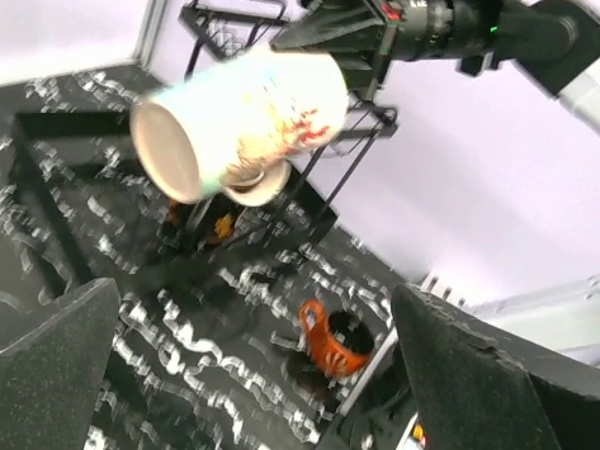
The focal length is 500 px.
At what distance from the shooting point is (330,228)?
34.64 inches

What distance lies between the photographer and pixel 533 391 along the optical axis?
72 mm

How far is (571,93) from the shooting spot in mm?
407

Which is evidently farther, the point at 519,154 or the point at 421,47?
the point at 519,154

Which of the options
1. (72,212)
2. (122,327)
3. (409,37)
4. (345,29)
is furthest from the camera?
(72,212)

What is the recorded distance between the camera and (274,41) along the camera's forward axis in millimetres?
350

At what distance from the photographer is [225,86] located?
31.8 centimetres

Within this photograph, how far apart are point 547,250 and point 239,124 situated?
2.165 ft

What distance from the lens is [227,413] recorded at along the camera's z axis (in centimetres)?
54.4

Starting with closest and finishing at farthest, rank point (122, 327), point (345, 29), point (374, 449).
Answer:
point (122, 327)
point (345, 29)
point (374, 449)

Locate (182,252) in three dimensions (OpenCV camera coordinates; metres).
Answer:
(-0.165, 0.039, 0.678)

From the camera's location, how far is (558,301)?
49.2 centimetres

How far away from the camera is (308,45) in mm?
357

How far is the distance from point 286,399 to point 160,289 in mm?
208

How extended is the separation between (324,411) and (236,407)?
0.117 metres

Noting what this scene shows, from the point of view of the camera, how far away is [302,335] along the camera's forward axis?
2.219ft

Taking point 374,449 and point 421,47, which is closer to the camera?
point 421,47

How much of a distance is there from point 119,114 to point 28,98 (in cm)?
17.5

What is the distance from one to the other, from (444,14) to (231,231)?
39.5 cm

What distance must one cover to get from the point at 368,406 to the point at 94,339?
1.920 ft

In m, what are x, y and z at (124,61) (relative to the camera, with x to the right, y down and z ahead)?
(-0.348, -0.325, 0.961)

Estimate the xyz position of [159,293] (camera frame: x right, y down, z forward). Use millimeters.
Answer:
(-178, 87, 613)

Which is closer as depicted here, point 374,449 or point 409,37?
point 409,37
